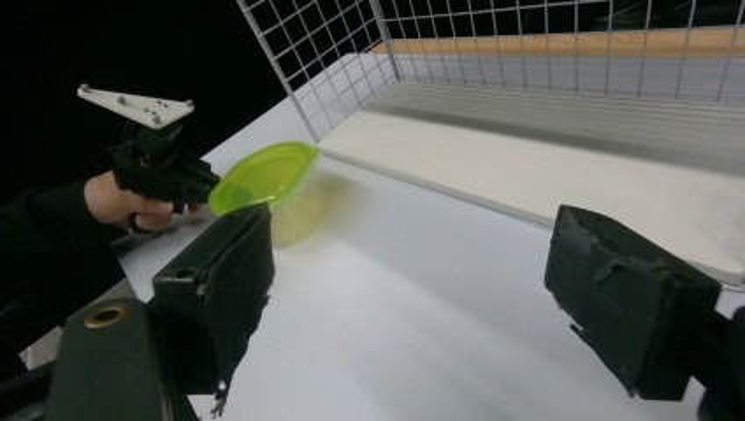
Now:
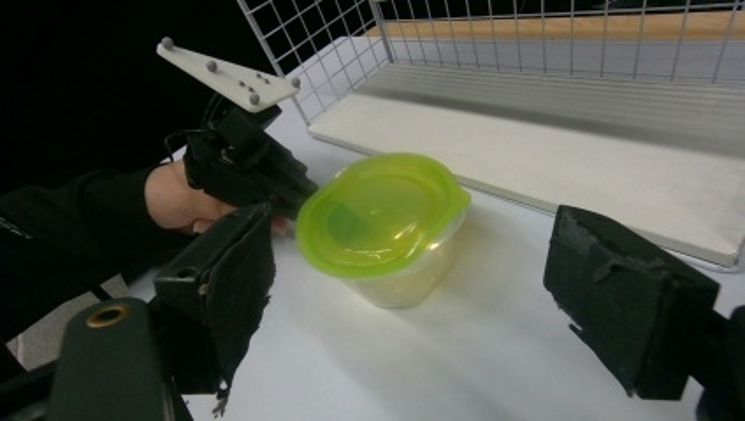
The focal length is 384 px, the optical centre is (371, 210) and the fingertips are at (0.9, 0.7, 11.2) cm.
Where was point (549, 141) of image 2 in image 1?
[553, 158]
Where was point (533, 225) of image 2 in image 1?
[533, 240]
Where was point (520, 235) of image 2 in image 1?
[522, 250]
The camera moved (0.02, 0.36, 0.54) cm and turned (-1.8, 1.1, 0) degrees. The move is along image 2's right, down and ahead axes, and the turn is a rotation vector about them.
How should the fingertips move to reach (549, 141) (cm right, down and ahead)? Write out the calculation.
In image 1: (553, 158)
Lens distortion: small
Corrected for the turn = (553, 158) rotated by (1.8, -1.1, 0) degrees = (545, 146)
Parallax in y = 146 - 141 = 5 px, too small to triangulate
Depth ~ 29.7 cm
Right of the camera = (x - centre x) * depth / focal length = (549 - 371) * 29.7 / 384 = 13.8 cm
Down from the camera = (y - centre y) * depth / focal length = (141 - 210) * 29.7 / 384 = -5.3 cm
Offset = (right, down, depth) - fingertips = (13.8, -5.3, 29.7) - (0.9, 0.7, 11.2) = (12.9, -6.0, 18.5) cm
Between the fingers? no
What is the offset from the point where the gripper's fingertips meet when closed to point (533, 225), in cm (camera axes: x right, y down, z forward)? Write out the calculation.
In image 1: (533, 240)
Lens distortion: small
Corrected for the turn = (533, 240) rotated by (1.8, -1.1, 0) degrees = (524, 228)
Parallax in x = 524 - 533 = -9 px, too small to triangulate
Depth ~ 26.3 cm
Right of the camera = (x - centre x) * depth / focal length = (533 - 371) * 26.3 / 384 = 11.1 cm
Down from the camera = (y - centre y) * depth / focal length = (225 - 210) * 26.3 / 384 = 1.0 cm
Offset = (right, down, depth) - fingertips = (11.1, 1.0, 26.3) - (0.9, 0.7, 11.2) = (10.2, 0.3, 15.1) cm
Between the fingers? no
